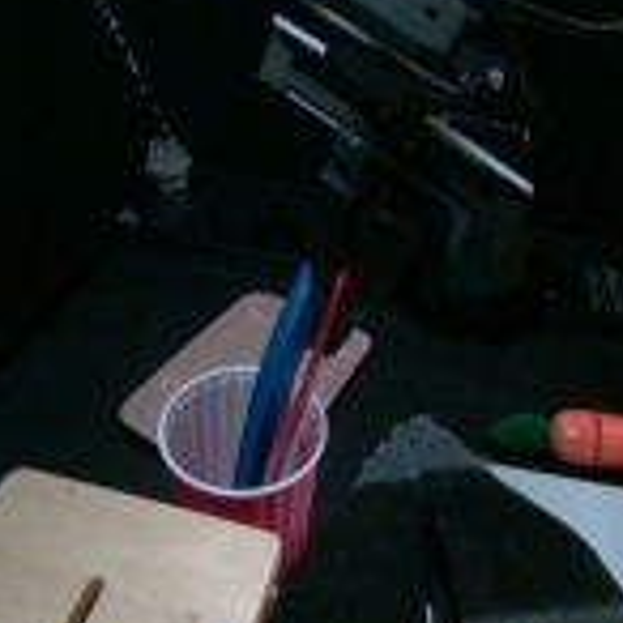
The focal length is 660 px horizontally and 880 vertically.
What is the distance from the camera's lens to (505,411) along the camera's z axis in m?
0.552

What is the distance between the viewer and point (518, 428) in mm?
508

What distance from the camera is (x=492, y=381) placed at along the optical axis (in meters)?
0.584

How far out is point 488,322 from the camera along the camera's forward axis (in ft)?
2.088

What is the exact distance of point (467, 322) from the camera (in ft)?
2.100

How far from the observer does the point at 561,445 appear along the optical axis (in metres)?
0.496
